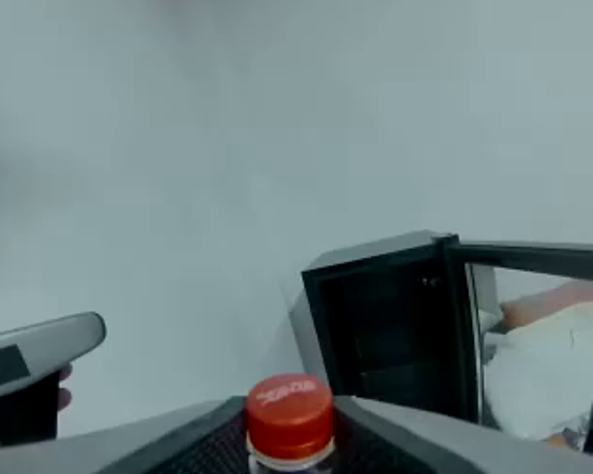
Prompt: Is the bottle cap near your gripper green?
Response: No, it's red-orange.

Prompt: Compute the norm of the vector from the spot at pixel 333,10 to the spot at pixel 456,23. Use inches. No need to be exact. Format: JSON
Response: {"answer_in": 18}

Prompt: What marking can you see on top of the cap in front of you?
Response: There is pale, blurry lettering on the top of the cap.

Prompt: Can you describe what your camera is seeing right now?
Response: A bottle with a red-orange cap is at the bottom of the view, between the dark parts of my gripper. Behind it is a small box-like appliance with a dark interior and its door open, against a plain pale grey background. Part of a grey and black device with fingertips beside it shows at the left, and some white and reddish items are visible at the right.

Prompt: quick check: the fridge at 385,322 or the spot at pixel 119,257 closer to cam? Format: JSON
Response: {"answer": "spot at pixel 119,257"}

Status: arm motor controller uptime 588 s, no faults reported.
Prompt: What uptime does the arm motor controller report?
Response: 588 s

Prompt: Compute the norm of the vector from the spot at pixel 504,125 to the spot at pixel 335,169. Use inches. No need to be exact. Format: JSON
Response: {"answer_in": 25}

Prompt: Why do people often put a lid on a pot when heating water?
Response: A lid traps heat and steam, so the water boils sooner.

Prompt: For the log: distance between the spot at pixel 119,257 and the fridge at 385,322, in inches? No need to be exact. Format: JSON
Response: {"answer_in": 33}

